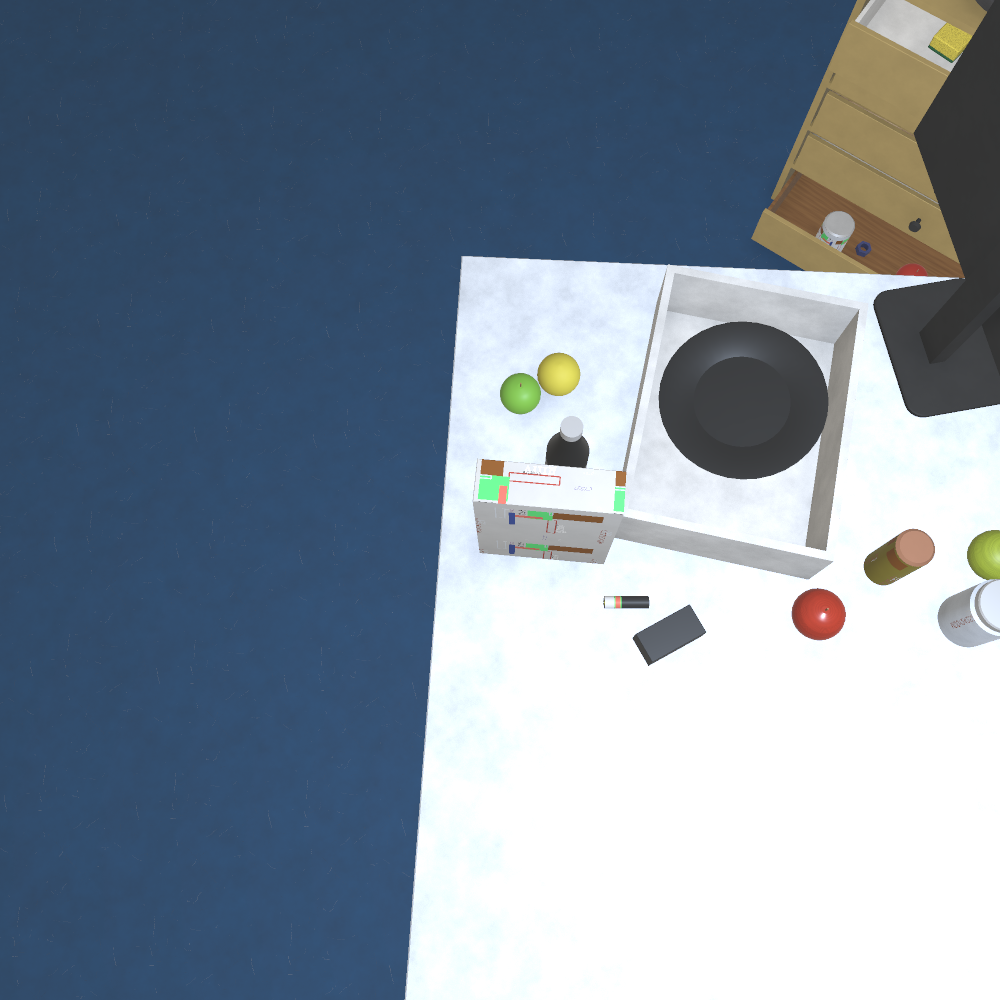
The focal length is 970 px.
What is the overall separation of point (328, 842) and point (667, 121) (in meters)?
1.996

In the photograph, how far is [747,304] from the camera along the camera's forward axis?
149.5 centimetres

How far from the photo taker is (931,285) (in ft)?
5.145

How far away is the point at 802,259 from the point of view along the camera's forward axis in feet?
7.956

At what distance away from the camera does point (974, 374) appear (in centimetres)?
152.3

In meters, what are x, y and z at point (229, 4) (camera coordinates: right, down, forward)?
(-0.759, -1.390, 2.735)

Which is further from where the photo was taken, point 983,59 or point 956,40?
point 956,40

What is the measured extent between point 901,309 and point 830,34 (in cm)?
151.3

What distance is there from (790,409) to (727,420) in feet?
0.301

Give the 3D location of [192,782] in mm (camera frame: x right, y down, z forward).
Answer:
(-673, 619, 2135)

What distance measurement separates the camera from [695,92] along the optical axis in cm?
263.2

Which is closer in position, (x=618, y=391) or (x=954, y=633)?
(x=954, y=633)

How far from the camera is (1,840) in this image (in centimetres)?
210.6

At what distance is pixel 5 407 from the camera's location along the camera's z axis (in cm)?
239.4

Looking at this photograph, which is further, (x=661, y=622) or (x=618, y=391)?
(x=618, y=391)

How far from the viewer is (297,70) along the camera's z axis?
2.669 meters

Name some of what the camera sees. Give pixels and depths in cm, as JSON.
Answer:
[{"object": "can", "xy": [899, 557], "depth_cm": 132.0}, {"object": "box", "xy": [547, 510], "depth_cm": 120.6}]

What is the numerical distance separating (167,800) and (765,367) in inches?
61.52
